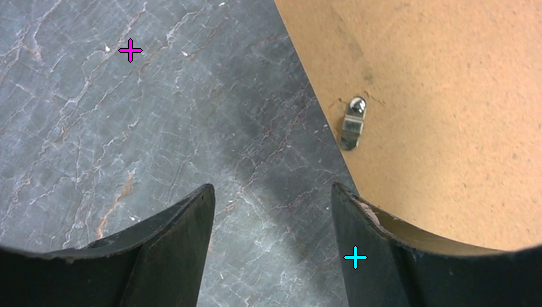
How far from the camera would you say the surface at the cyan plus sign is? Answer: 10.5 centimetres
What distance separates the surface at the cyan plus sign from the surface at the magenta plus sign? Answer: 28.0 centimetres
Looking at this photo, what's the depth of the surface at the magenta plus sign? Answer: 27.2 centimetres
